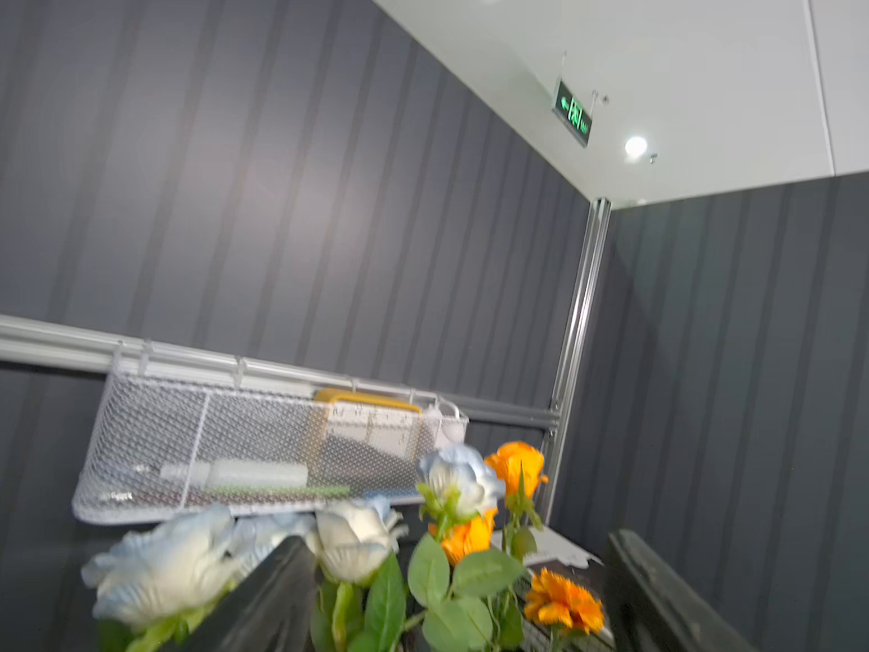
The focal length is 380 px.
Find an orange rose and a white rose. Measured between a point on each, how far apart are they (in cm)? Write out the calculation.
Orange rose: at (516, 460), depth ≈ 45.1 cm
White rose: at (358, 533), depth ≈ 28.1 cm
Gap across the image ≈ 14.5 cm
Depth gap = 45.1 - 28.1 = 17.0 cm
Distance = √(gap across the image² + depth gap²) = √(14.5² + 17.0²) = 22.3 cm
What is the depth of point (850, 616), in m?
0.489
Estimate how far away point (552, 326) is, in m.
0.817
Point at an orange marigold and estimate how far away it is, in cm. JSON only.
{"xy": [557, 601], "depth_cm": 36.4}
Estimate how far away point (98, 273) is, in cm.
36.9
